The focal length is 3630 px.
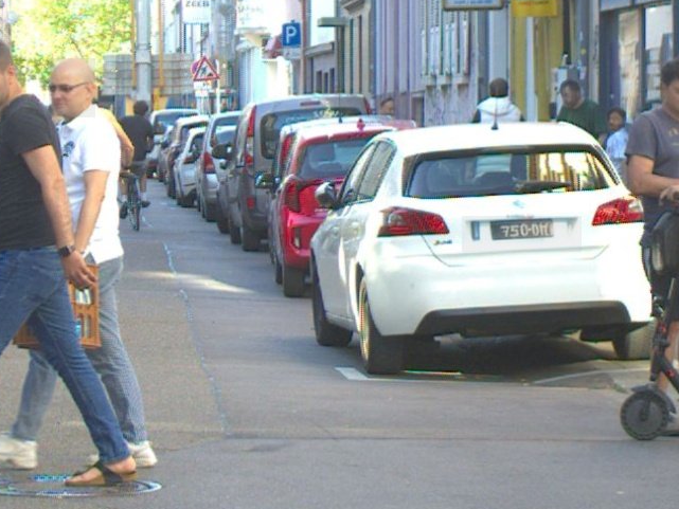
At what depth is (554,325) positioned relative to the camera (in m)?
21.8

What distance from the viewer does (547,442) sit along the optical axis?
17187 mm

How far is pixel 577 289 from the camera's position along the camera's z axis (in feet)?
70.3

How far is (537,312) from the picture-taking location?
21380 mm

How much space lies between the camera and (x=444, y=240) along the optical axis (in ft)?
70.4

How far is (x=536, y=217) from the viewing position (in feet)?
70.3

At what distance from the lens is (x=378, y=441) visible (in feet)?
55.9

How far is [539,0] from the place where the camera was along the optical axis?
4918 centimetres

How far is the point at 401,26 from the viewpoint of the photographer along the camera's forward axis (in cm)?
7191

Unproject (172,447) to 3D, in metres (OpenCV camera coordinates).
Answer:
(-0.71, 0.82, 15.53)
